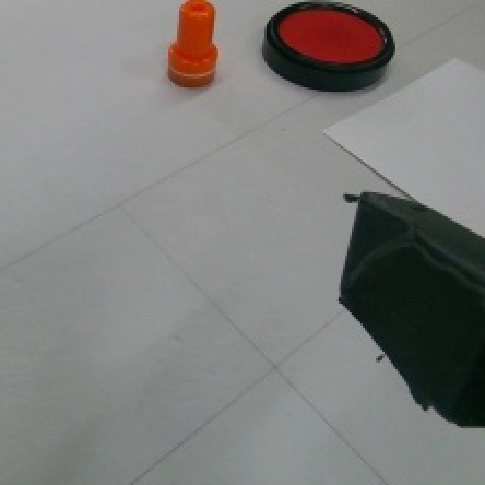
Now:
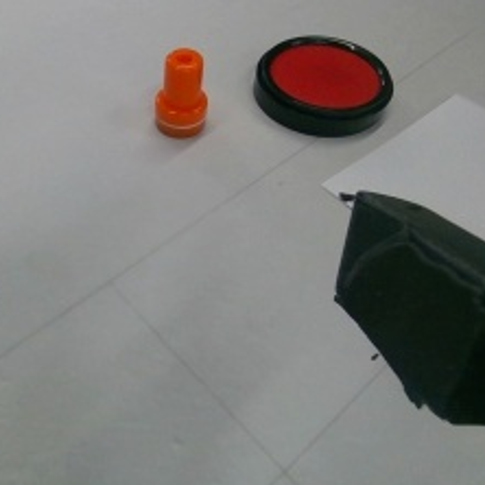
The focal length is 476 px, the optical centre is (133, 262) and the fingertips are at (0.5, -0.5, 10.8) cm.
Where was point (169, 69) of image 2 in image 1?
[183, 18]
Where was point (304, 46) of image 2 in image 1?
[312, 10]
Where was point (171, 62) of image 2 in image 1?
[185, 11]
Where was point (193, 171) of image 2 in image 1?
[200, 117]
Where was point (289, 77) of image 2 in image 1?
[296, 35]
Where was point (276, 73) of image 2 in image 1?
[284, 31]
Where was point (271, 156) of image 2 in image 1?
[276, 105]
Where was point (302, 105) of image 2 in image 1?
[307, 60]
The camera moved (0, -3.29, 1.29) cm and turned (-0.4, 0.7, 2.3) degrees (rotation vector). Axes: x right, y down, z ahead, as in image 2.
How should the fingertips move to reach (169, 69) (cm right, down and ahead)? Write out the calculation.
Match in image 1: (183, 18)
Lens distortion: small
Corrected for the turn = (183, 18) rotated by (0.4, -0.7, -2.3) degrees = (167, 12)
Shift in y = 12 - 69 = -57 px
Pixels from centre = 12 - 262 = -250 px
Depth = (focal length * move down - pixels from centre * move ahead) / shift = (476 * (-3.29) - (-250) * 1.29) / (-57) = (-1566.04 - (-322.5)) / (-57) = -1243.54 / (-57) = 21.8 cm
Right of the camera = (x - centre x) * depth / focal length = (169 - 133) * 21.8 / 476 = 1.6 cm
Down from the camera = (y - centre y) * depth / focal length = (69 - 262) * 21.8 / 476 = -8.8 cm
Offset = (right, down, depth) - fingertips = (1.6, -8.8, 21.8) - (0.5, -0.5, 10.8) = (1.1, -8.3, 11.0) cm
Is that point where the fingertips would close? no
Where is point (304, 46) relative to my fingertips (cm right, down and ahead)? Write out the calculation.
Match in image 1: (312, 10)
Lens distortion: small
Corrected for the turn = (312, 10) rotated by (0.4, -0.7, -2.3) degrees = (296, 0)
Shift in y = 0 - 46 = -46 px
Pixels from centre = 0 - 262 = -262 px
Depth = (focal length * move down - pixels from centre * move ahead) / shift = (476 * (-3.29) - (-262) * 1.29) / (-46) = (-1566.04 - (-337.98)) / (-46) = -1228.06 / (-46) = 26.7 cm
Right of the camera = (x - centre x) * depth / focal length = (304 - 133) * 26.7 / 476 = 9.6 cm
Down from the camera = (y - centre y) * depth / focal length = (46 - 262) * 26.7 / 476 = -12.1 cm
Offset = (right, down, depth) - fingertips = (9.6, -12.1, 26.7) - (0.5, -0.5, 10.8) = (9.1, -11.6, 15.9) cm
Is that point where the fingertips would close? no
